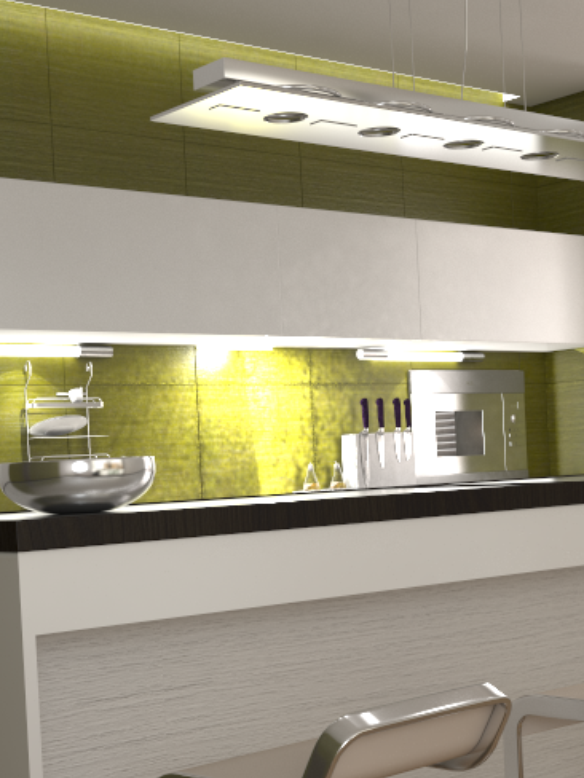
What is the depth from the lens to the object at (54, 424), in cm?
440.4
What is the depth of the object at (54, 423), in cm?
440.3
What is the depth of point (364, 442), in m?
5.12
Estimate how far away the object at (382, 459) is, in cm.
522.7
